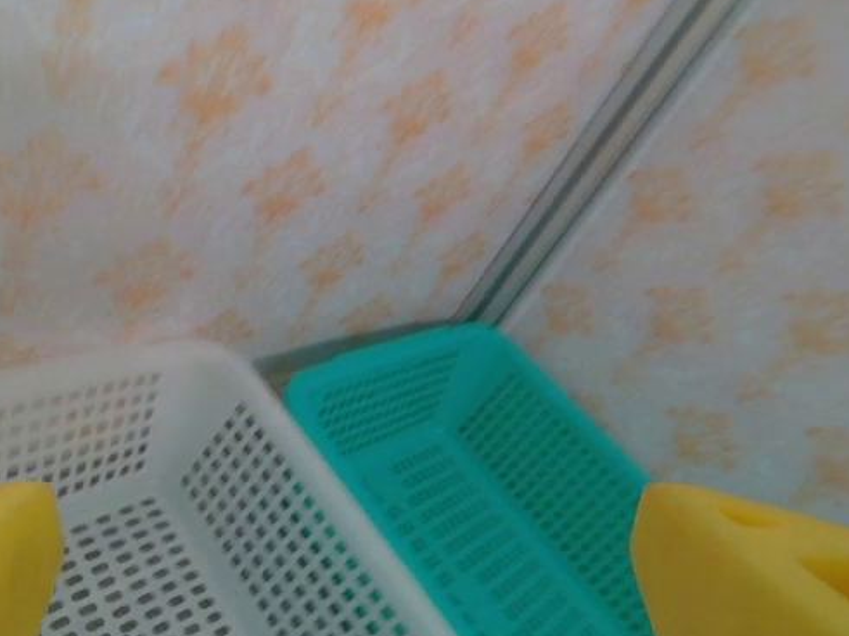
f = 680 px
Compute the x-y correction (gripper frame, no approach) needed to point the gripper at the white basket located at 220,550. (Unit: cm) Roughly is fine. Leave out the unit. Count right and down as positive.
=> [-8, 28]
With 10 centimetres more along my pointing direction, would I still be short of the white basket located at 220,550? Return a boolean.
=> True
